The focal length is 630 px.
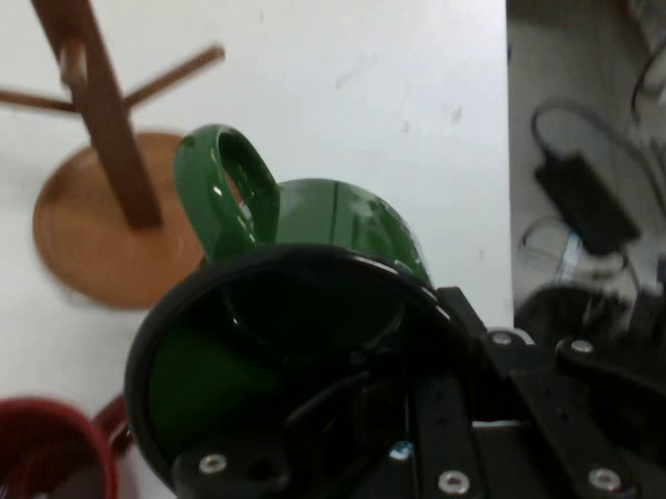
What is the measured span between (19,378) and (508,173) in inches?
15.57

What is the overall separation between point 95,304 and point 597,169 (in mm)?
1183

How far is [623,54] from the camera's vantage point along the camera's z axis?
1.51 meters

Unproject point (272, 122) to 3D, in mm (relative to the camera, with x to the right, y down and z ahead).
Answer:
(-51, -106, 525)

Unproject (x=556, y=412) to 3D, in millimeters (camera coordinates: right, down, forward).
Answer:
(39, 29, 112)

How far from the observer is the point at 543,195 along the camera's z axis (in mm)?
1293

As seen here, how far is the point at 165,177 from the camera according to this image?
471 mm

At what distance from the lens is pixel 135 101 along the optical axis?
336 mm

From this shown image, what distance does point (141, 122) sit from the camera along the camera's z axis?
50.9 centimetres

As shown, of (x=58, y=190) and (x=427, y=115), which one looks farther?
(x=427, y=115)

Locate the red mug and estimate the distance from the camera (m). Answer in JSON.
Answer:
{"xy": [46, 457], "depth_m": 0.355}

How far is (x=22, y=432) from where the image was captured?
1.085ft

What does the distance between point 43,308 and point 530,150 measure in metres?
1.13

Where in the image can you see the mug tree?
[104, 176]

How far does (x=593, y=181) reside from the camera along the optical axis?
1.30 m

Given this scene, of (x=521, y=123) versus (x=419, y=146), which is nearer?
(x=419, y=146)

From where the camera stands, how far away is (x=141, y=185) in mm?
391

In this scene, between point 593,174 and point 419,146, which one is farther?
point 593,174

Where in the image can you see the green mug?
(312, 280)

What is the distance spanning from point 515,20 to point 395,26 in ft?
3.50
